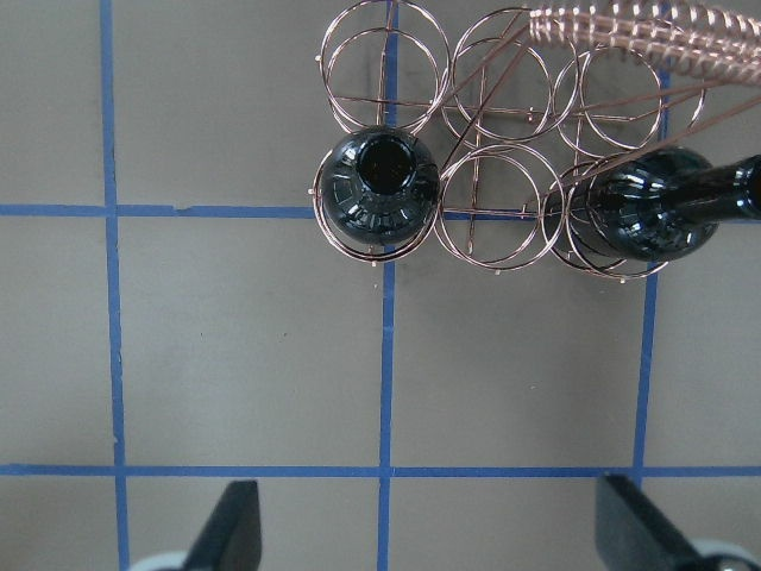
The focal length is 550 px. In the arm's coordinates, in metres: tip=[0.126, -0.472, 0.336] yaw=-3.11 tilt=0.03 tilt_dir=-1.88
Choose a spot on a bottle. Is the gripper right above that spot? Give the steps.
Bottle: pixel (378, 181)
Going straight down, the gripper lands at: (393, 327)
Error right in the image ≈ -0.012 m
Error up in the image ≈ 0.098 m
Image right, in the arm's axes = (cos(yaw), sin(yaw)) = (cos(-3.11), sin(-3.11)) = (-1.000, -0.032)
Image up, in the arm's axes = (-sin(yaw), cos(yaw)) = (0.032, -1.000)
Move = error right × image right + error up × image up = -0.012 × (-1.000, -0.032) + 0.098 × (0.032, -1.000) = (0.015, -0.098) m
New position = tip + move = (0.126, -0.472) + (0.015, -0.098) = (0.141, -0.570) m
Distance to move = √(0.015² + (-0.098)²) = 0.099 m
Lined up (within 0.02 m)? 0.099 ≥ 0.02, so no
